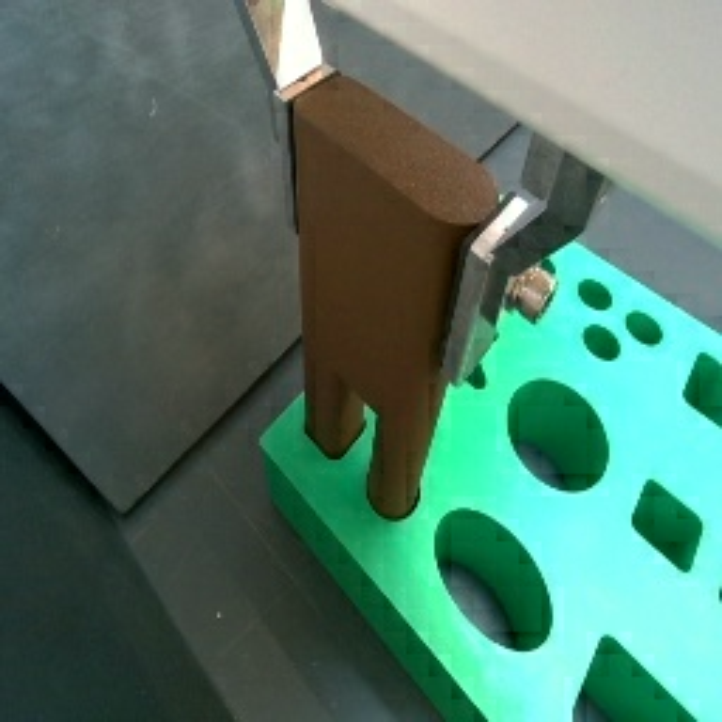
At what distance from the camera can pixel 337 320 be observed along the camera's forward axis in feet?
0.53

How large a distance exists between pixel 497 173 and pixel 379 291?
0.35m

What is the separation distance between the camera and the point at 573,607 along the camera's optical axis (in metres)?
0.19

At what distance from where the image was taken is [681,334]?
0.897 feet

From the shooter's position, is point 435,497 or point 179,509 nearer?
point 435,497

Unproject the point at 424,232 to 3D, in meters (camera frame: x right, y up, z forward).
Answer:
(0.018, 0.025, 0.113)

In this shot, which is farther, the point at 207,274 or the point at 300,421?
the point at 207,274

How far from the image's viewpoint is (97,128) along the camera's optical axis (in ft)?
0.78

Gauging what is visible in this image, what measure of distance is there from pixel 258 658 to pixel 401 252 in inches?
7.27

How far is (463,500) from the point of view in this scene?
0.22 metres

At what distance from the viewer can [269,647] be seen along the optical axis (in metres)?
0.23

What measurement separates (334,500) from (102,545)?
0.12 m

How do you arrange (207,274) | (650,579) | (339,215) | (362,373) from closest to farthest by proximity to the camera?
1. (339,215)
2. (362,373)
3. (650,579)
4. (207,274)

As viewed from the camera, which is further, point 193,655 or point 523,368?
point 523,368

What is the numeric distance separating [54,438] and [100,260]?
0.251ft

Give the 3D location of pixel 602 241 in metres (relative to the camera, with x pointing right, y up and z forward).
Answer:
(0.224, 0.083, 0.394)

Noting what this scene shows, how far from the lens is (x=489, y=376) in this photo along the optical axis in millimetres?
255

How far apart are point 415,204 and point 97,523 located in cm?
22.0

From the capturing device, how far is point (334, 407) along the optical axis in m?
0.20

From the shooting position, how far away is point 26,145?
219 mm

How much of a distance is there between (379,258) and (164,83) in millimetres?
200

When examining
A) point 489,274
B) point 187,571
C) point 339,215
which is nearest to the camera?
point 489,274

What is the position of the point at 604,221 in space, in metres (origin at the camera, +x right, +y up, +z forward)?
(0.235, 0.100, 0.407)
